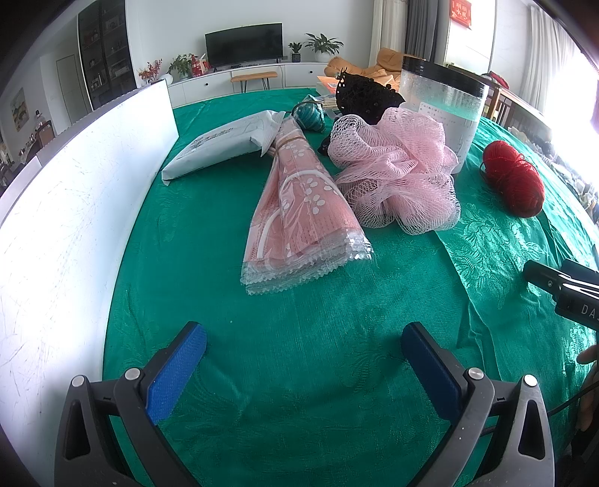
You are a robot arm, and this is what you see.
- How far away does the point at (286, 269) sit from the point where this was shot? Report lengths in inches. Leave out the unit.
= 4.6
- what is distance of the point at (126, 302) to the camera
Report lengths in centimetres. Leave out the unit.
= 12.1
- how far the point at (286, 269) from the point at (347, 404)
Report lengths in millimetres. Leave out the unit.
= 74
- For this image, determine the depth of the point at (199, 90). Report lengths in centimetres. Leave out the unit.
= 195.7
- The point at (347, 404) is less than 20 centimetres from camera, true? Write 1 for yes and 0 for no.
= 1
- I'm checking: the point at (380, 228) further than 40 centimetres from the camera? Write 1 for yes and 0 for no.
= 0
